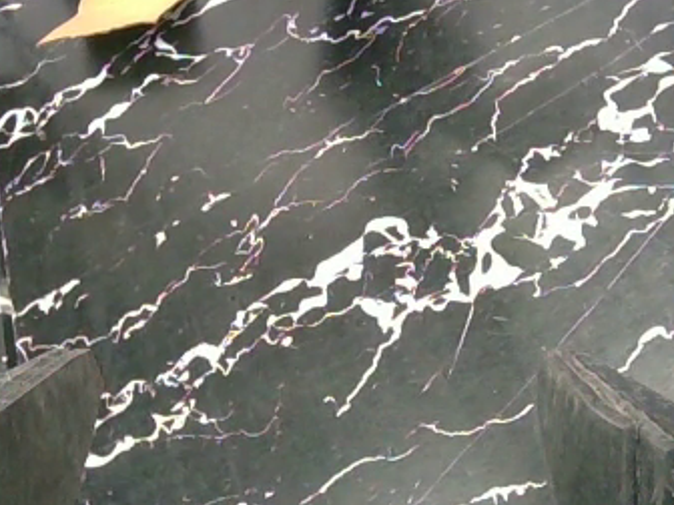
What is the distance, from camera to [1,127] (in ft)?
1.626

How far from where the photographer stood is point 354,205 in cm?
36.7

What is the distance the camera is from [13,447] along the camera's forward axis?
0.389 feet

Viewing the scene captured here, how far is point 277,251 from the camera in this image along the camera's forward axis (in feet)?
1.227

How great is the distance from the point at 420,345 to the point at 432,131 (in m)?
0.103

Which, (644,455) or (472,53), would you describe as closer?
(644,455)

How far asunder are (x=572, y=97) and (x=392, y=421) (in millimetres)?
161

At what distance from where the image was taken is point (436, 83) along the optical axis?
375 millimetres

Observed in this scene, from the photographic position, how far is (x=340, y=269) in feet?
1.168

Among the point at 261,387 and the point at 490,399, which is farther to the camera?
the point at 261,387

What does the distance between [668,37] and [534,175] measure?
83 millimetres

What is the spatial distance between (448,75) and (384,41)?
44mm

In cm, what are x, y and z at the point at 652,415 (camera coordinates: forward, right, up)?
(10.7, 4.4, -2.3)

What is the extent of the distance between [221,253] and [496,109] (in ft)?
0.481

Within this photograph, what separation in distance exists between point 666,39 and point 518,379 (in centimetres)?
16.1

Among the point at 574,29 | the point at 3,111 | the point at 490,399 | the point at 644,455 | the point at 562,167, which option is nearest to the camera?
the point at 644,455

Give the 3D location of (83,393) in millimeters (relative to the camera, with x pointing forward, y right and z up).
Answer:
(143, -46, -26)

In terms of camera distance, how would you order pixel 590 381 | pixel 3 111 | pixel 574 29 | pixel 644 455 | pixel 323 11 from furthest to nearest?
pixel 3 111 > pixel 323 11 > pixel 574 29 > pixel 590 381 > pixel 644 455

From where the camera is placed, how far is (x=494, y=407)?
0.304 m

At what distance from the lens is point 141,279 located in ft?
1.314

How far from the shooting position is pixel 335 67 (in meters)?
0.404

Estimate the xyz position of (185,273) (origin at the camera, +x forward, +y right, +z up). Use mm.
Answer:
(390, -74, -11)

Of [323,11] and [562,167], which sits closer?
[562,167]
